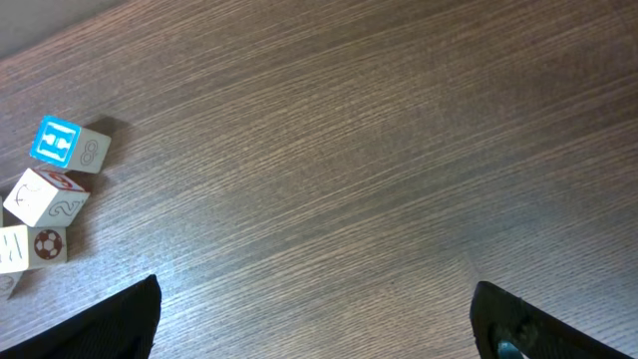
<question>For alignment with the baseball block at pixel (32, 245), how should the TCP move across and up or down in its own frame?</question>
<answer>left by 18.9 cm; down by 5.8 cm</answer>
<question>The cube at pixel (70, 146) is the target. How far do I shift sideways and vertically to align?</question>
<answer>left by 16.7 cm; up by 0.1 cm</answer>
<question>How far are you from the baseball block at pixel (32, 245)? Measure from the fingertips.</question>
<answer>22.2 cm</answer>
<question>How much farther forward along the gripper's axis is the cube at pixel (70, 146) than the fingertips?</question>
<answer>13.2 cm</answer>
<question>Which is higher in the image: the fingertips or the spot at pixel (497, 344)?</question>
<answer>the fingertips</answer>
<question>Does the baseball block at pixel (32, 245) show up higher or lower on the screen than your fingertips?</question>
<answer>higher</answer>
